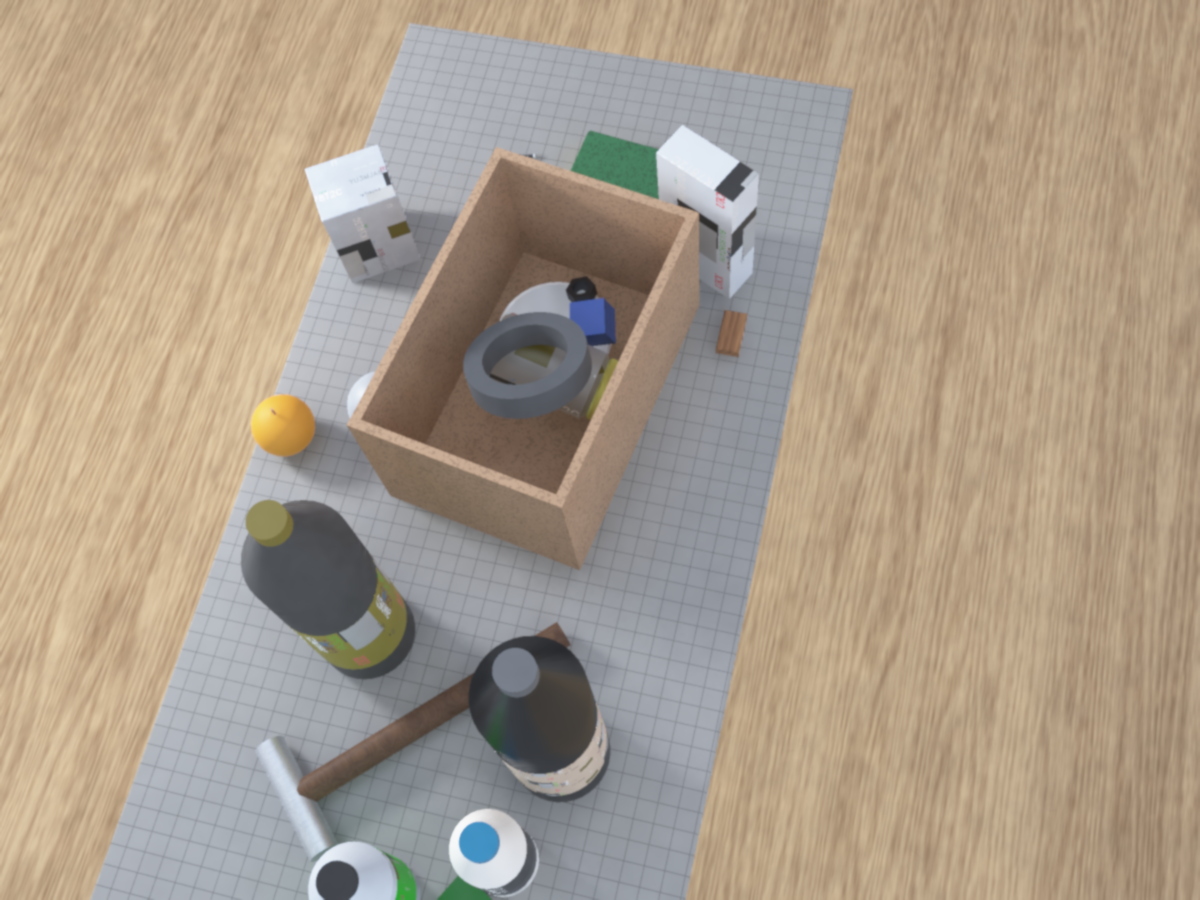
What's the z-distance of the bottle at pixel (x=326, y=586) from the camera? Roughly is fine.
The bottle at pixel (x=326, y=586) appears at a camera distance of 3 feet.
Give me the depth of the nut at pixel (x=580, y=286). Roughly is fine.
The picture puts the nut at pixel (x=580, y=286) at a depth of 4 feet.
Which has the lower depth value, the block at pixel (x=731, y=333) or the spot at pixel (x=798, y=413)?
Comparing how far the block at pixel (x=731, y=333) and the spot at pixel (x=798, y=413) are from the camera, the nearer is the block at pixel (x=731, y=333).
From where this photo was taken, how far away is the cube at pixel (x=595, y=320)? Roughly is fine.
In camera coordinates, the cube at pixel (x=595, y=320) has a depth of 4 feet.
